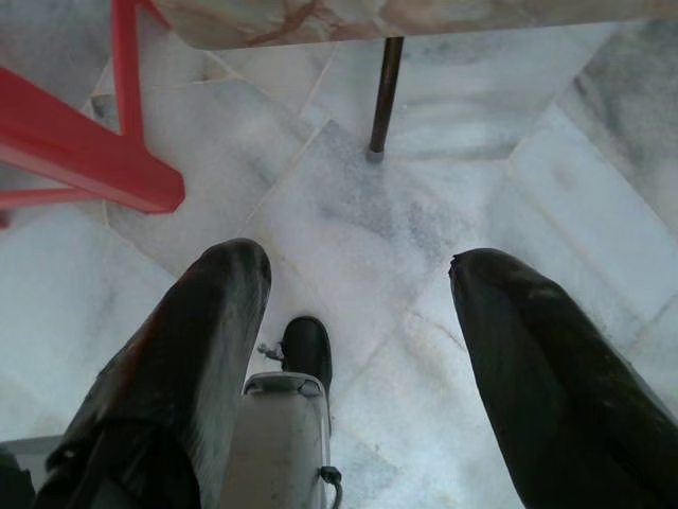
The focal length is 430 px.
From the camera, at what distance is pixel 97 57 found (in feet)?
2.204

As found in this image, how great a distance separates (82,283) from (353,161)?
459 mm

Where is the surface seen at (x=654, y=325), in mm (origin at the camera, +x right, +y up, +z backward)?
(478, -112, -640)

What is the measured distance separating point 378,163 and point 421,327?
0.831 feet

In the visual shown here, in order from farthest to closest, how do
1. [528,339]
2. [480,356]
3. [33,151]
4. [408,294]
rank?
[408,294] → [33,151] → [480,356] → [528,339]

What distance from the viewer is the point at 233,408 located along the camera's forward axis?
3.27 inches

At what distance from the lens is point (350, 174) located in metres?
0.652

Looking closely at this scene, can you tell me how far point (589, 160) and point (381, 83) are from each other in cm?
35.6

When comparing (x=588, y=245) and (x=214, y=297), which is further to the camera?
(x=588, y=245)

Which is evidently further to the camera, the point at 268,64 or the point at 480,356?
the point at 268,64

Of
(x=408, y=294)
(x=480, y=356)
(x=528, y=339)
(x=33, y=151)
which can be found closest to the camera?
(x=528, y=339)

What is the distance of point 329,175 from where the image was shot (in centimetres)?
65.3

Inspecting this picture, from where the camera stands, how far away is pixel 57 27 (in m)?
0.678

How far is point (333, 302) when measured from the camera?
0.648 m

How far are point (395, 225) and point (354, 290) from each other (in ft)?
0.379

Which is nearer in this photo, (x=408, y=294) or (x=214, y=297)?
(x=214, y=297)

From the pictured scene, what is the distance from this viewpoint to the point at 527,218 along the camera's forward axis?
0.645m

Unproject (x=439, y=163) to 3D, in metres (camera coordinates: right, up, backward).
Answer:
(0.155, 0.131, -0.649)

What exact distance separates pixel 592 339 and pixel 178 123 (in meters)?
0.698

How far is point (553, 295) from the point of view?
2.73 inches

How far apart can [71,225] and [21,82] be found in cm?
31.6

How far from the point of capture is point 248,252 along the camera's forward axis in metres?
0.086

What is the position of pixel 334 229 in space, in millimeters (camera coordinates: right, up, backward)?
(-4, 31, -651)
